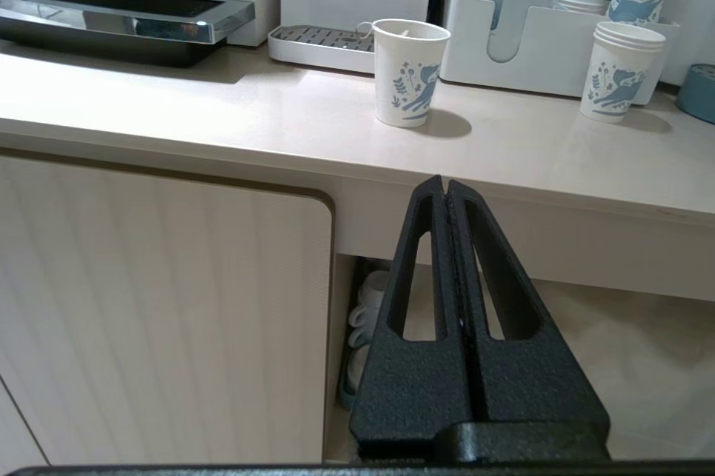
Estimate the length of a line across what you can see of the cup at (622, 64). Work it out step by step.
Real size ≈ 11.4 cm
Opposite edges: (608, 122), (632, 25)
Size in the image = sqrt((632 - 608)^2 + (122 - 25)^2) = 100 px
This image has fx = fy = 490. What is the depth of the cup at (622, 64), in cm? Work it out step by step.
Depth = focal length * real size / size in the image = 490 * 11.4 / 100 = 55.9 cm
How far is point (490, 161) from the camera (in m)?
0.447
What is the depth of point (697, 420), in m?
0.696
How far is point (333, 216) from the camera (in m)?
0.436
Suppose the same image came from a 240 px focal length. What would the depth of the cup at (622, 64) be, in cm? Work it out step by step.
Depth = focal length * real size / size in the image = 240 * 11.4 / 100 = 27.4 cm
